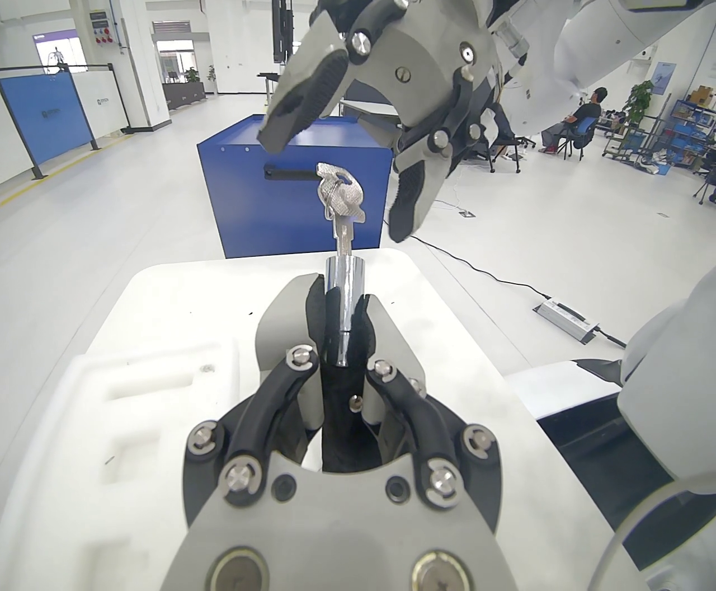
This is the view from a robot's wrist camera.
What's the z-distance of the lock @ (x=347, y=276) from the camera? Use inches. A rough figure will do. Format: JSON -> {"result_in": 5}
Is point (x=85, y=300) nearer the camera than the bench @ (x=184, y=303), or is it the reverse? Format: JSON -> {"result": "bench @ (x=184, y=303)"}
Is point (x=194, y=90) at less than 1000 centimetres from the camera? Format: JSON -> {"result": true}
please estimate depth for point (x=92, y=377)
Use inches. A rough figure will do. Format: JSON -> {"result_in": 12}
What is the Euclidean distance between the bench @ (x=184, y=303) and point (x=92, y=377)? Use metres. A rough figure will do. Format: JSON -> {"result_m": 0.19}
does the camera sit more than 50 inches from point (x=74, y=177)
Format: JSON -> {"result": true}
